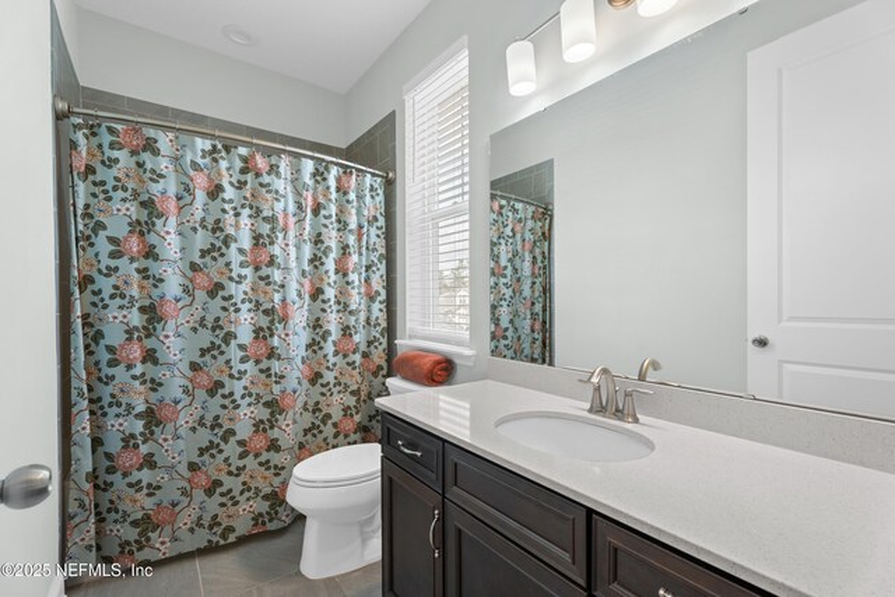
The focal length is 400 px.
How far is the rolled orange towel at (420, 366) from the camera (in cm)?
191.7
